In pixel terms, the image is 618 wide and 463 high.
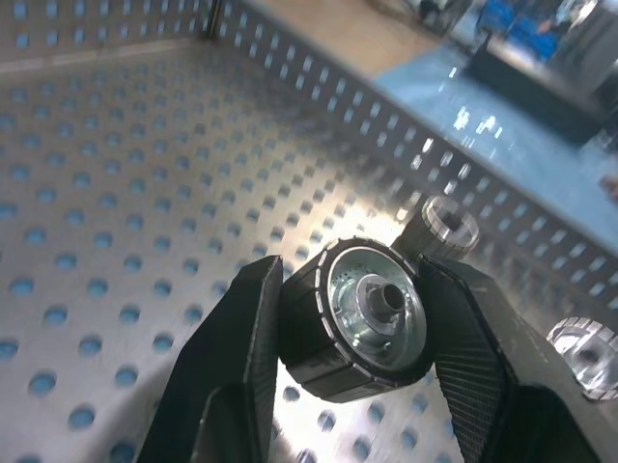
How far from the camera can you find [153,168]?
0.179 metres

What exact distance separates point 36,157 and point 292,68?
0.184 meters

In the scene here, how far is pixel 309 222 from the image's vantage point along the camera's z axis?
20.0 cm

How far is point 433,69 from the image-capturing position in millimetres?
492

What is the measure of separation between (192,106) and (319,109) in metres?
0.097

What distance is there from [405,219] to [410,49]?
37.6 cm

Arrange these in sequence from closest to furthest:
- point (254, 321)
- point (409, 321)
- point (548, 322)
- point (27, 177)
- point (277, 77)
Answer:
1. point (254, 321)
2. point (409, 321)
3. point (27, 177)
4. point (548, 322)
5. point (277, 77)

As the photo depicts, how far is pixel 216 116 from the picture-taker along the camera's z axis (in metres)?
0.229

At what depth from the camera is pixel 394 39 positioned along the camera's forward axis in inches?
20.32

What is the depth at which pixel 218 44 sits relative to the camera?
29.0cm

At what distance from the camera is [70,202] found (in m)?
0.149

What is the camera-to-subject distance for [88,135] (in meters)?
0.176

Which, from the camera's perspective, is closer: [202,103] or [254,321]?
[254,321]

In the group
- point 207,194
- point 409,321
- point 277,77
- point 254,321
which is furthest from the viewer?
point 277,77

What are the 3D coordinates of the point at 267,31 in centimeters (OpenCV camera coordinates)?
(-3.1, -14.8, 27.5)

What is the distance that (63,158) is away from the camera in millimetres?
161

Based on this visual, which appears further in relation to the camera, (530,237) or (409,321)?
(530,237)

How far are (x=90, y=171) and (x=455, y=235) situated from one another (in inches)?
7.14

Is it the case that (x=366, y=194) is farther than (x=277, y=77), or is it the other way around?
(x=277, y=77)

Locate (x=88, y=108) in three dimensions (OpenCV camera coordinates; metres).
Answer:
(-0.112, -0.063, 0.188)

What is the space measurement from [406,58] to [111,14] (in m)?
0.362

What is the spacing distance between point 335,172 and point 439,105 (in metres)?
0.232

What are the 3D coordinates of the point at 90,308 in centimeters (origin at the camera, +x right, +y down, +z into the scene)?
(-7.4, 2.6, 12.5)
